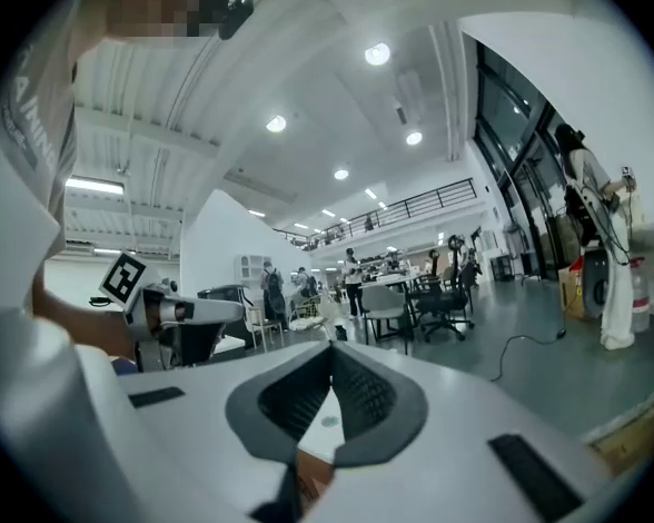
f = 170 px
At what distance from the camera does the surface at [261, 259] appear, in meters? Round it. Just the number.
4.32
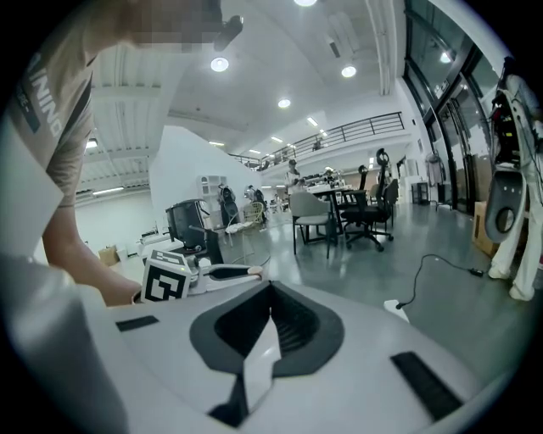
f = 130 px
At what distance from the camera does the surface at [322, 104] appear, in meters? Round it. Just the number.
4.62
